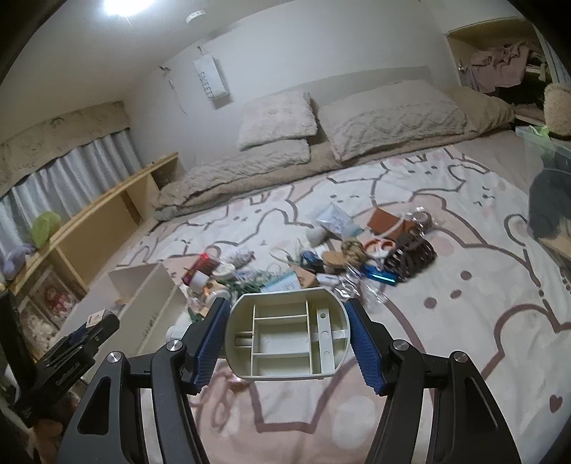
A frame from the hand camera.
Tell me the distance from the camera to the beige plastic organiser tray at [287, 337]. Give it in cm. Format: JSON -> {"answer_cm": 10.6}
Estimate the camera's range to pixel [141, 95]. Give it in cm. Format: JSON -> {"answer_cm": 100.0}
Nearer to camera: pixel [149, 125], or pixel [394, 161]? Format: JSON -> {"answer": "pixel [394, 161]"}
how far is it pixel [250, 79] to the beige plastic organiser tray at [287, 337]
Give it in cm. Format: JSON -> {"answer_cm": 134.1}
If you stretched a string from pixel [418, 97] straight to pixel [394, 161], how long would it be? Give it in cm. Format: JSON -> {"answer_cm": 43.7}
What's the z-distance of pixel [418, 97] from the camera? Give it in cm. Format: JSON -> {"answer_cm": 70.0}
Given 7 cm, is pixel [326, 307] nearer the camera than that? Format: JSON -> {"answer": false}
